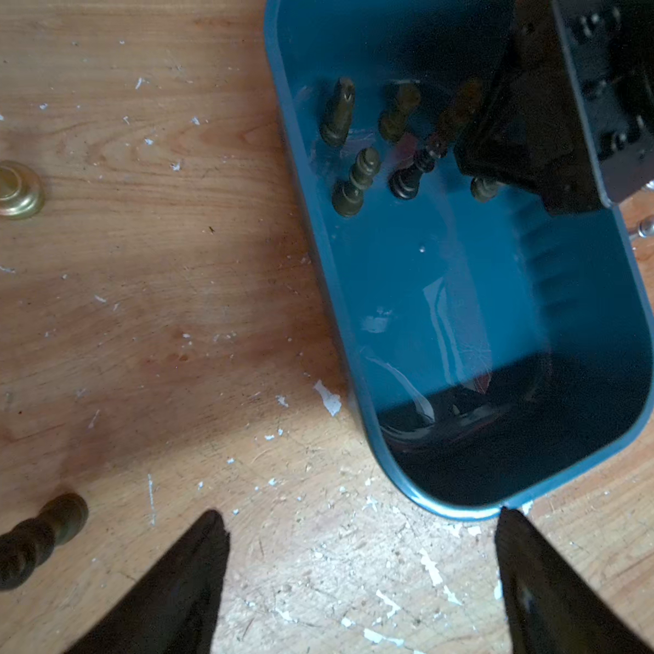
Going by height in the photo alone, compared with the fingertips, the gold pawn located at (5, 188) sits higher.
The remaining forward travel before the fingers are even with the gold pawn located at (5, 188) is 4.1 in.
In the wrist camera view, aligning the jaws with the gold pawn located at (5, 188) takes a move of 6.0 in left and 2.5 in up.
